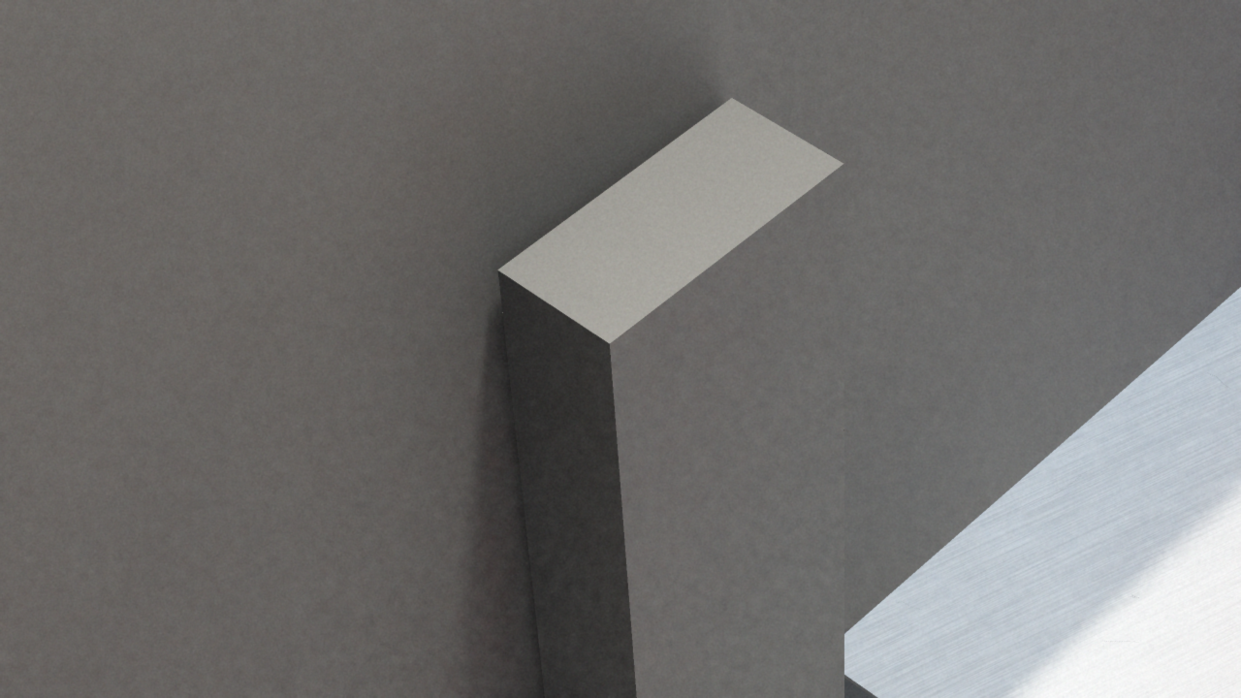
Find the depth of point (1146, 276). 69.4 centimetres
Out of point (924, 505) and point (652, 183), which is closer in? Point (652, 183)
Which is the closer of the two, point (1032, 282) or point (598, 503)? Point (598, 503)
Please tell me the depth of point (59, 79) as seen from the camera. 41.4 centimetres
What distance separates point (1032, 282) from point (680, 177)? 15.5 centimetres
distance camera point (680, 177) 51.9 centimetres
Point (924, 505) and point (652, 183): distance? 17.1 centimetres
